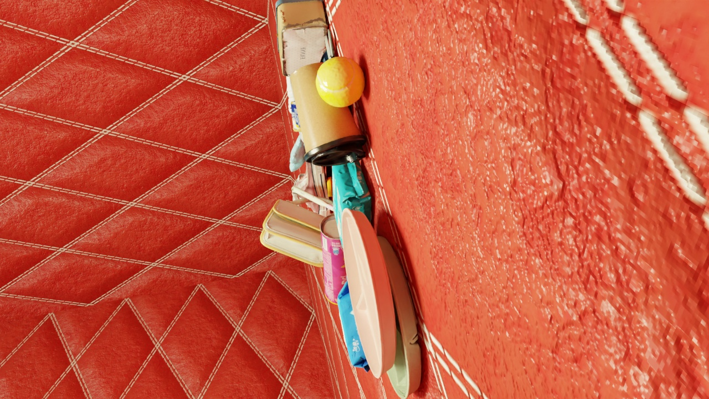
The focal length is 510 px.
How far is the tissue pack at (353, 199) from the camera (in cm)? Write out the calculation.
Edges: (358, 161), (341, 244)
Physical size parallel to the image plane ≈ 13.3 cm
Size in the image = √((358 − 341)² + (244 − 161)²) = 85 px
Depth = focal length × physical size / size in the image = 510 × 13.3 / 85 = 79.8 cm
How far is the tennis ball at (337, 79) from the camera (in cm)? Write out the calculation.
Edges: (339, 56), (339, 107)
Physical size parallel to the image plane ≈ 6.8 cm
Size in the image = 107 − 56 = 51 px
Depth = focal length × physical size / size in the image = 510 × 6.8 / 51 = 68.0 cm
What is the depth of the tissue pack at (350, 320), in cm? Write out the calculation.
Edges: (344, 283), (367, 371)
Physical size parallel to the image plane ≈ 15.4 cm
Size in the image = √((367 − 344)² + (371 − 283)²) = 91 px
Depth = focal length × physical size / size in the image = 510 × 15.4 / 91 = 86.3 cm
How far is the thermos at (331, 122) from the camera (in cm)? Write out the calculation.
Edges: (319, 62), (338, 164)
Physical size parallel to the image plane ≈ 15.0 cm
Size in the image = √((338 − 319)² + (164 − 62)²) = 104 px
Depth = focal length × physical size / size in the image = 510 × 15.0 / 104 = 73.6 cm
